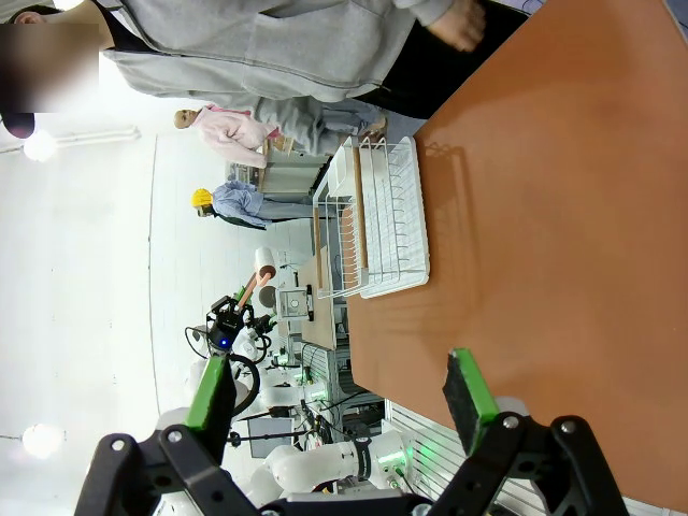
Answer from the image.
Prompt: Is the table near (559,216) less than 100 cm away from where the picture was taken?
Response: yes

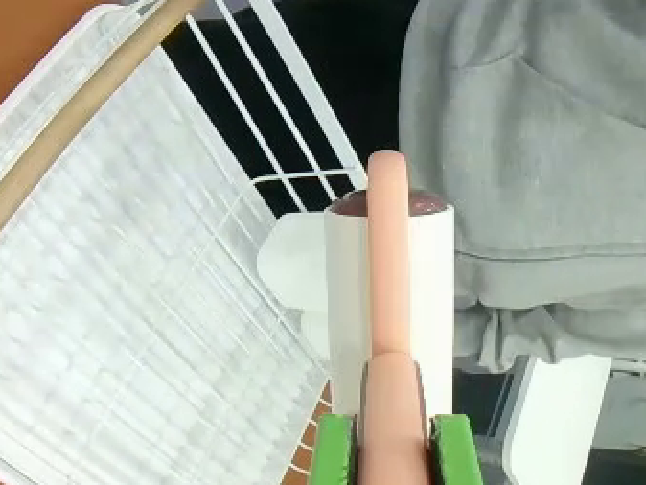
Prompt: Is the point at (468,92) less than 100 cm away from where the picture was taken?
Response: yes

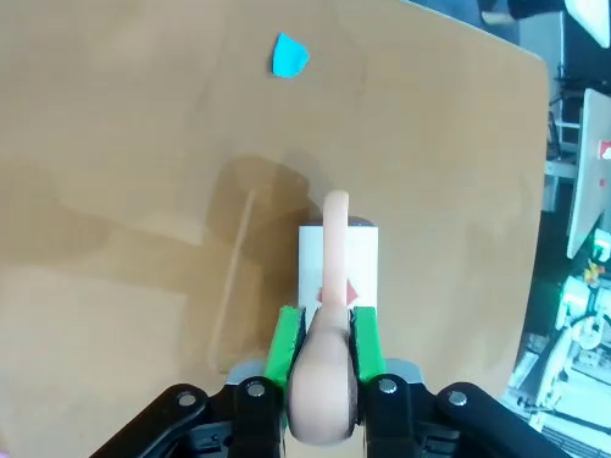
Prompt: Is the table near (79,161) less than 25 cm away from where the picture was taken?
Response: yes

